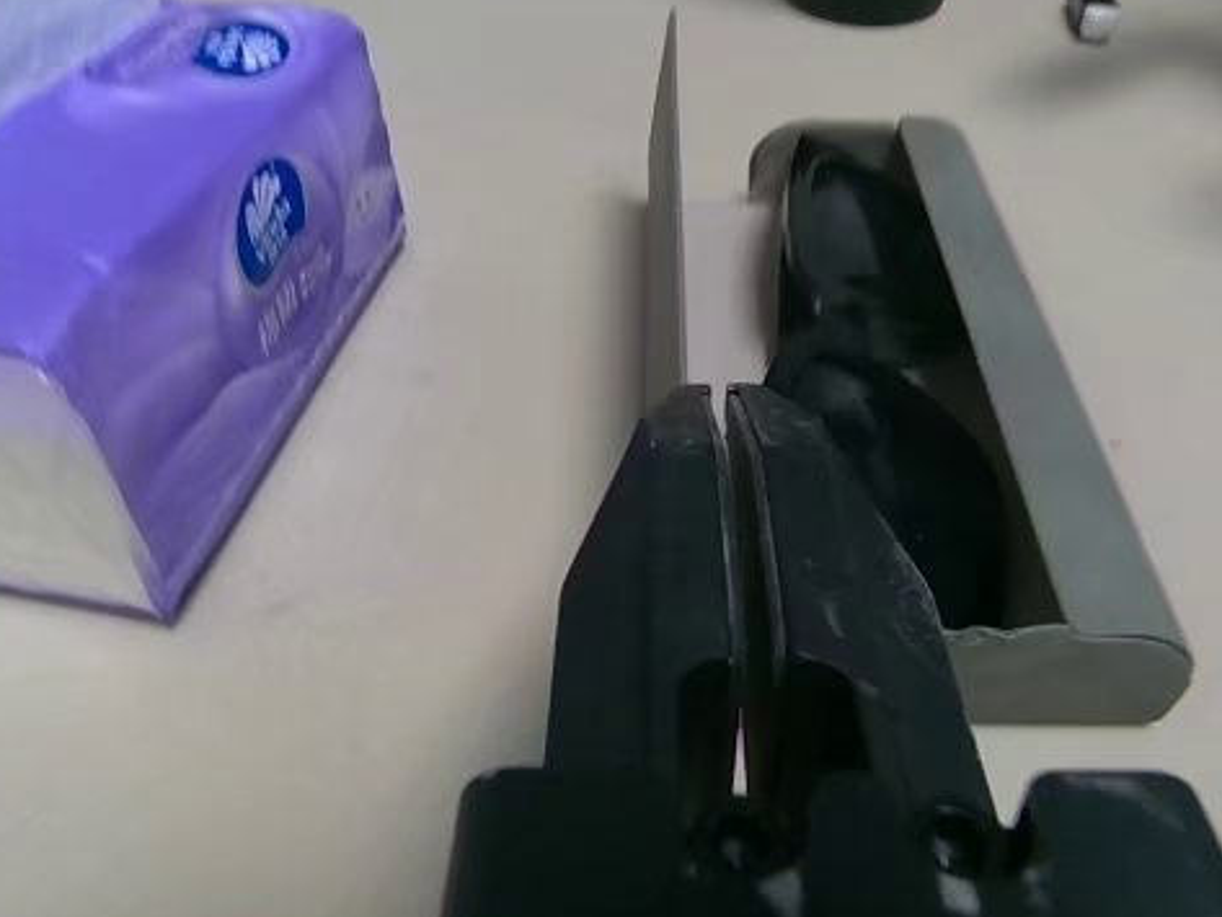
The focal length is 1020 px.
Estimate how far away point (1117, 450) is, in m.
0.21
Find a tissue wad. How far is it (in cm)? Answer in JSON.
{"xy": [81, 337], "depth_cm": 14.8}
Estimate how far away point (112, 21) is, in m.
0.21
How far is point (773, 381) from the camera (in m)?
0.19
